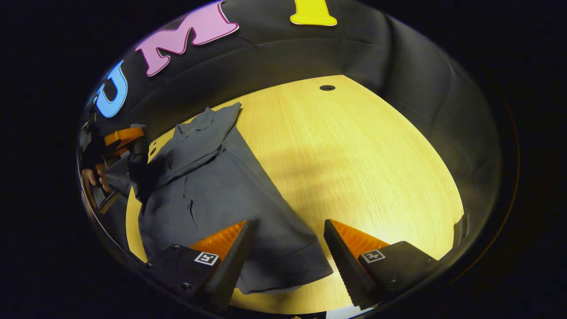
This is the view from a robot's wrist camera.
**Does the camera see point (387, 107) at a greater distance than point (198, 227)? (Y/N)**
Y

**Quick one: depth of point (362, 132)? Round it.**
26 centimetres

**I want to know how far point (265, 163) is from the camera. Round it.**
27 centimetres

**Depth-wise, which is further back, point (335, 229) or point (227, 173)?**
point (227, 173)

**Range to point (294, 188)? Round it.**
23 centimetres

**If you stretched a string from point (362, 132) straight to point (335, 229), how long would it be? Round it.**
24 centimetres

